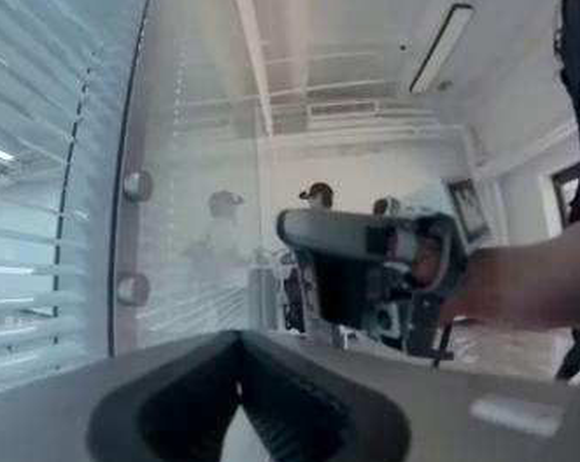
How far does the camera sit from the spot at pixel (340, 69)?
It's roughly 280.3 cm from the lens.
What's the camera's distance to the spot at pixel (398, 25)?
219.9 cm from the camera.
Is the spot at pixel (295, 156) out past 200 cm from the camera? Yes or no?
Yes
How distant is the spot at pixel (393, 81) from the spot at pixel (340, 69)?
Best guess: 73.1 cm.
